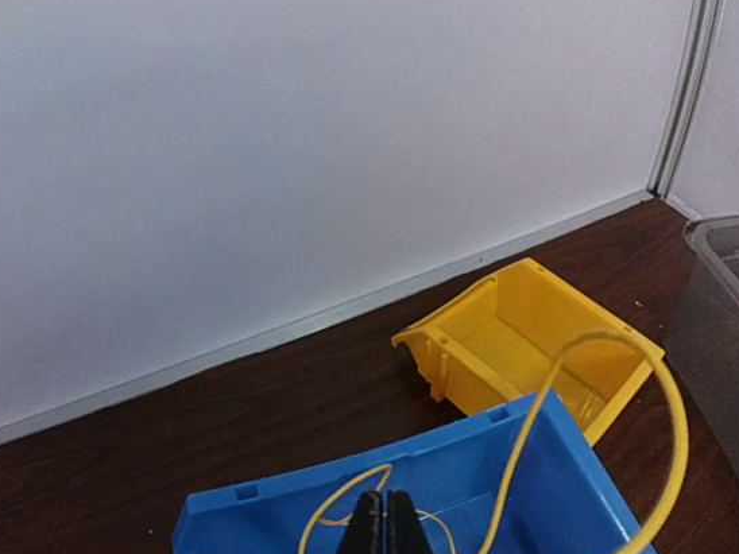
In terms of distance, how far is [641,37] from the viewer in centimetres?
42.1

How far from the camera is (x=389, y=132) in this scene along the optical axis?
372mm

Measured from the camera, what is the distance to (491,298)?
406mm

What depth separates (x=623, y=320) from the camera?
1.339 ft

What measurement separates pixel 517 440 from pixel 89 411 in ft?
1.25

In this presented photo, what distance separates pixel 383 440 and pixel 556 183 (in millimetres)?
366

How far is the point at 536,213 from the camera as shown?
52.6 centimetres

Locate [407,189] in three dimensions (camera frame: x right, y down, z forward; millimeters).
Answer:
(36, -82, 419)

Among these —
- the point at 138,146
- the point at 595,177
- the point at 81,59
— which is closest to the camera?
the point at 81,59

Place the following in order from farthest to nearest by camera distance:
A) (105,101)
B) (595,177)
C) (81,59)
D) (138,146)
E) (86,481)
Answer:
(595,177) > (86,481) > (138,146) > (105,101) > (81,59)

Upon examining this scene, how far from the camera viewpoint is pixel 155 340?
392 mm

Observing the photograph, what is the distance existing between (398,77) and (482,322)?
0.23m

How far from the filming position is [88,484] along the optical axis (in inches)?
12.04

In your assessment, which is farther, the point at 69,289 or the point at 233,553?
the point at 69,289

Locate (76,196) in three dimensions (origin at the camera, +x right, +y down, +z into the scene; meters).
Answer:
(-0.215, -0.059, 0.282)

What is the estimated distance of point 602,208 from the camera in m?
0.56

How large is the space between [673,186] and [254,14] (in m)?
0.65

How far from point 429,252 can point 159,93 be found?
0.31 meters

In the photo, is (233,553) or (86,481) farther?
(86,481)

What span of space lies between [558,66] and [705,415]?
0.36m

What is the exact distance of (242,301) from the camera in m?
0.41

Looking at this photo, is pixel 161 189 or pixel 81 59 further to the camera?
pixel 161 189

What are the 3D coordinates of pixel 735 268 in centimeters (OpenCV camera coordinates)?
(34.8, -0.8, 33.5)
